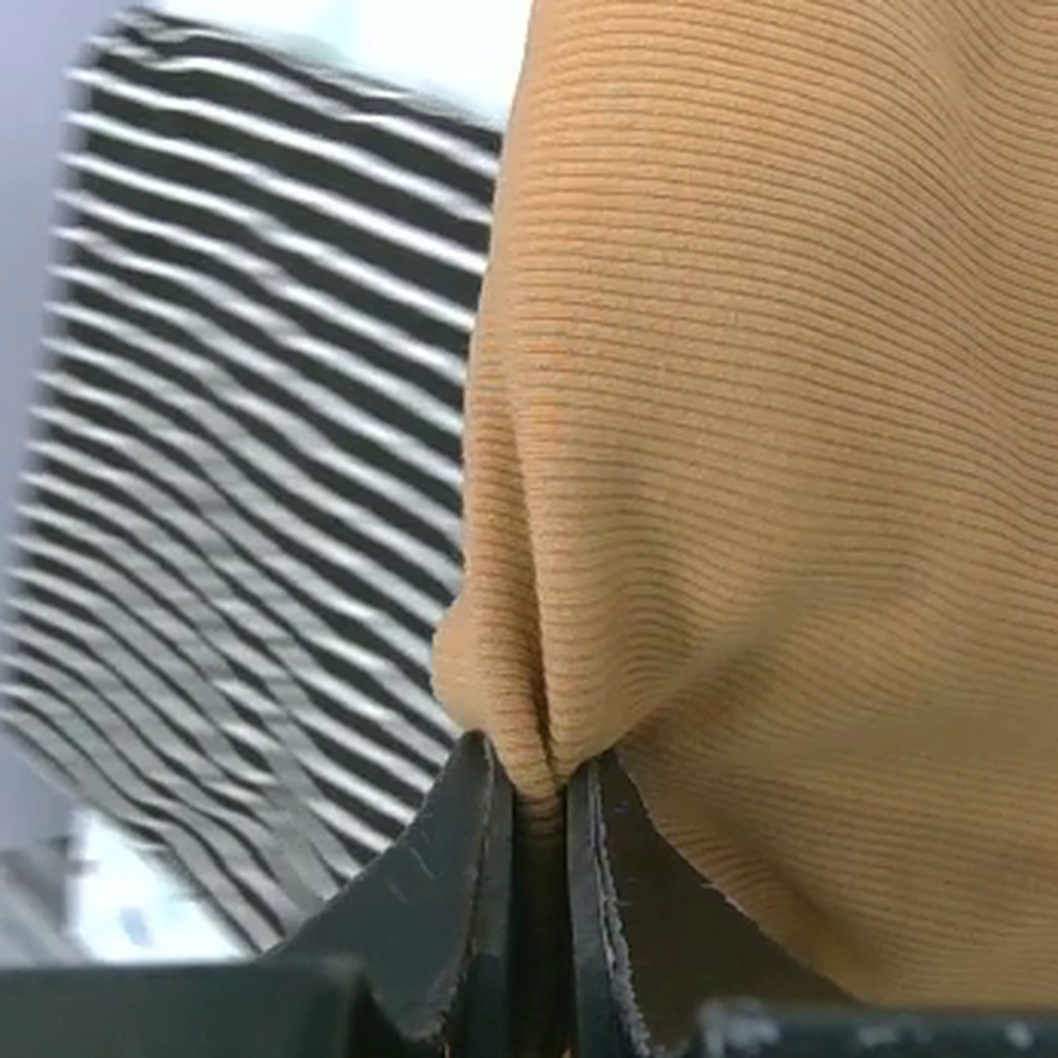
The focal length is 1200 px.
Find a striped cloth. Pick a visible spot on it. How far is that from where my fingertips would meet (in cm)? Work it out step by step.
Where the fingertips would meet: at (543, 767), depth: about 14.9 cm
Striped cloth: at (236, 565), depth: about 30.7 cm
Ahead = object depth - fingertip depth = 30.7 - 14.9 = 15.8 cm
Right of the fingertips: about -8.0 cm
Down from the fingertips: about -3.2 cm
Distance = sqrt(ahead^2 + right^2 + down^2) = sqrt(15.8^2 + (-8.0)^2 + (-3.2)^2) = 18.0 cm
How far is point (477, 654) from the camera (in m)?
0.136
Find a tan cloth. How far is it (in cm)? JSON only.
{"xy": [989, 367], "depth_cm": 15.7}
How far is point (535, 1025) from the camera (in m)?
0.102
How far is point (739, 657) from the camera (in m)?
0.154
